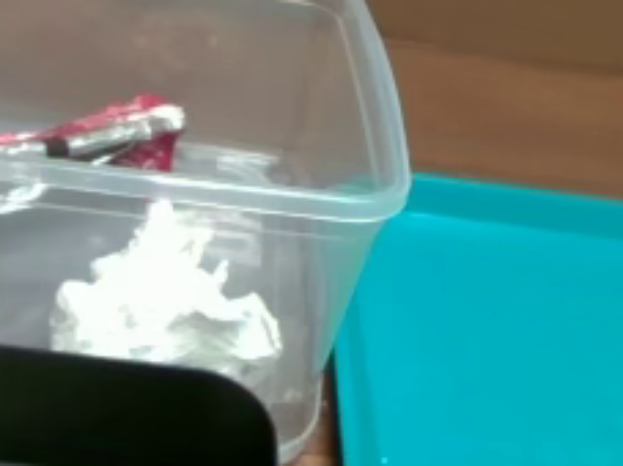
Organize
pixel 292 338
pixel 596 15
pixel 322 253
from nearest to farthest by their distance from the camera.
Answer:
pixel 322 253, pixel 292 338, pixel 596 15

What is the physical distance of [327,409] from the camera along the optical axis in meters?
0.333

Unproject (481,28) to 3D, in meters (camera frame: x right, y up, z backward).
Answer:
(0.120, 0.145, -0.621)

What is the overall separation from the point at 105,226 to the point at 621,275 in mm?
276

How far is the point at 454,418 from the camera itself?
34.1cm

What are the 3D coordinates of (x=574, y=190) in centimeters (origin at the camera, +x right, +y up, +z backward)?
(14.7, 2.4, -49.8)

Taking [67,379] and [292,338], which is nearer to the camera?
[67,379]

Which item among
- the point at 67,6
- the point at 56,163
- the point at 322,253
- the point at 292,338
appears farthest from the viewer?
the point at 67,6

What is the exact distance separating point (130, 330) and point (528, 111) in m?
0.364

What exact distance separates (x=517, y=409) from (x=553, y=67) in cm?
35.4

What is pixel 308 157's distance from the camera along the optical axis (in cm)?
40.3

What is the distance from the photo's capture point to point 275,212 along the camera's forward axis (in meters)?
0.247

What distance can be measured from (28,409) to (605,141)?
40.5 centimetres

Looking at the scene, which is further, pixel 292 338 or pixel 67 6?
pixel 67 6

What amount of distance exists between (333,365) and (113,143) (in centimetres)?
12.7

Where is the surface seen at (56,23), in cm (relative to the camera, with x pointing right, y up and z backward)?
(-11.5, 9.5, -39.5)

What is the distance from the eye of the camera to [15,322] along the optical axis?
0.273 metres

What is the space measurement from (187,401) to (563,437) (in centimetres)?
15.0

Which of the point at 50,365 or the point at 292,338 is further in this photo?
the point at 292,338

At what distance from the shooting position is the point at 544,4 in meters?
0.611

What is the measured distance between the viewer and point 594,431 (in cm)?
34.8

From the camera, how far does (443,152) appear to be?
0.503 metres

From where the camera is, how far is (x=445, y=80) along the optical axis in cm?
58.2
